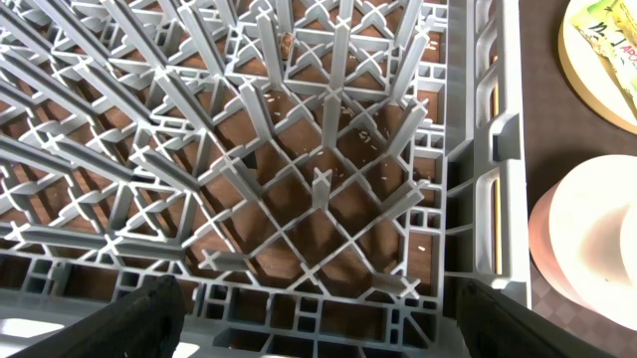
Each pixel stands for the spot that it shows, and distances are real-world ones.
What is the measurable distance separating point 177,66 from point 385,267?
25.2 centimetres

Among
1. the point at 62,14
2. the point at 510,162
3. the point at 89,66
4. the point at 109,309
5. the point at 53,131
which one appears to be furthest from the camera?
the point at 53,131

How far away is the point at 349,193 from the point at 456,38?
167mm

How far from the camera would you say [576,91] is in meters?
0.298

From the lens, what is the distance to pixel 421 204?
26.4 centimetres

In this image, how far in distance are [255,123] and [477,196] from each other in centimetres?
16.5

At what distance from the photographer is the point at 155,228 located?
251 millimetres

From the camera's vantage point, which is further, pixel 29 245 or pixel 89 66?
pixel 29 245

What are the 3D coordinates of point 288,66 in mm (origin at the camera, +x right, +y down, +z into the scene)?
(-30, -102, 290)

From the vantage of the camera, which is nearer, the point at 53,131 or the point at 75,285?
the point at 75,285

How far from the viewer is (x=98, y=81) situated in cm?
21.5

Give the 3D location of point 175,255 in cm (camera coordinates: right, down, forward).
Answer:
(-11.1, 5.8, 24.5)

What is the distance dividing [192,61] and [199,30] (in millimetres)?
74

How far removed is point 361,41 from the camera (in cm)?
30.0

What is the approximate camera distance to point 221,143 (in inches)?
10.90

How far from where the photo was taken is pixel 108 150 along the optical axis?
10.51 inches

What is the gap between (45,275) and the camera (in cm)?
24.4

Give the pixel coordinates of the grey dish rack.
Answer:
[328, 189]
